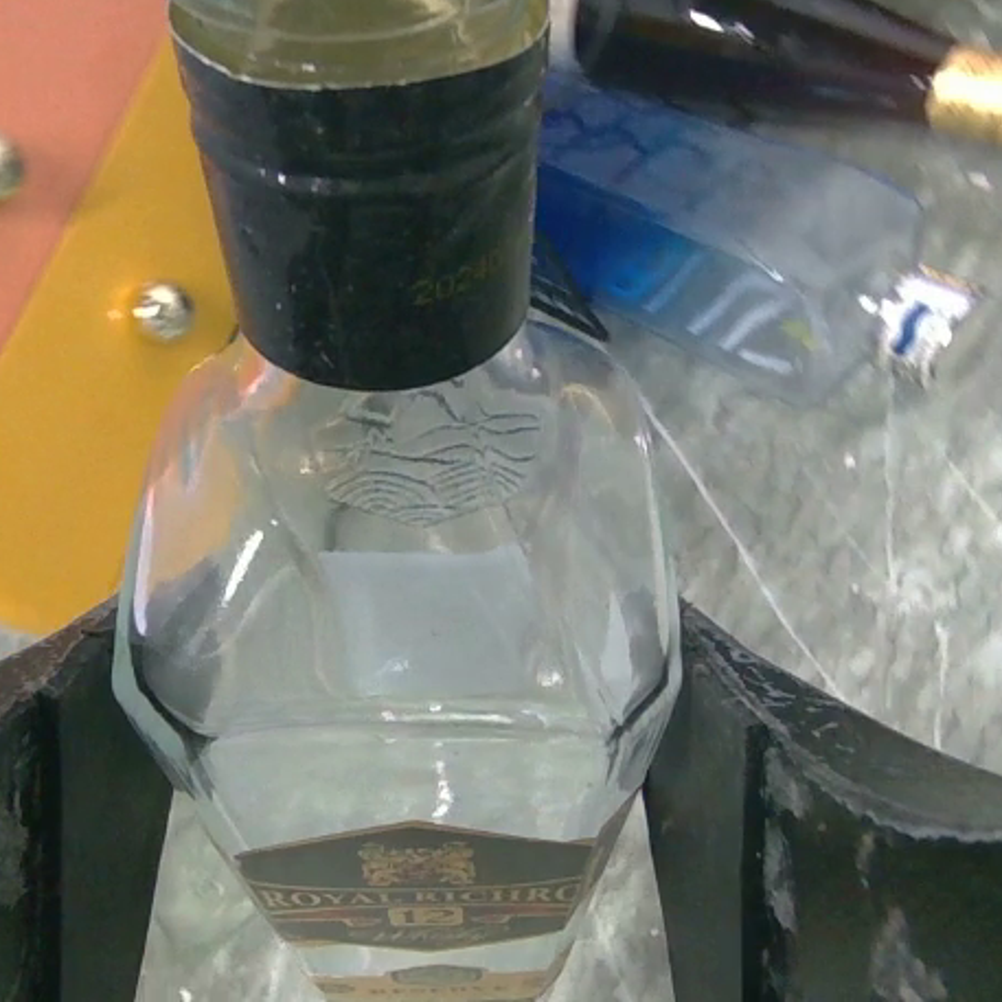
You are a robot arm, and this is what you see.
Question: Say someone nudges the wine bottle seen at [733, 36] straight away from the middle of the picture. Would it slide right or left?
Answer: Right.

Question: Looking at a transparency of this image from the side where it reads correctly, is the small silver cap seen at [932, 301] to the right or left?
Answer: Right.

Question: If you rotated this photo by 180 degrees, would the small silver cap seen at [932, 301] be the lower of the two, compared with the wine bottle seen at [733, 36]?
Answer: No.

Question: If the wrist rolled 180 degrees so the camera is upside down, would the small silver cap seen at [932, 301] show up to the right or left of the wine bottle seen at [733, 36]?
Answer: Left.

